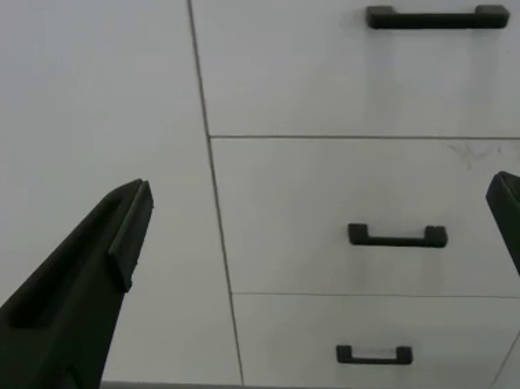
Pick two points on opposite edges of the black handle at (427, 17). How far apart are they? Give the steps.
Real size ≈ 10.1 cm
Edges: (367, 17), (508, 17)
Size in pixels = 508 - 367 = 141 px
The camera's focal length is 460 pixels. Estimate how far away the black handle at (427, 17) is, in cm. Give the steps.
Distance = focal length × real size / size in pixels = 460 × 10.1 / 141 = 33.0 cm
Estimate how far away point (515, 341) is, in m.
0.603
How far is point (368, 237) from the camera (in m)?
0.466
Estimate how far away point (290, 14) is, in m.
0.352
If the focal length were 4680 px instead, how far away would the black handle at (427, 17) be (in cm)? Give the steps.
Distance = focal length × real size / size in pixels = 4680 × 10.1 / 141 = 335.2 cm
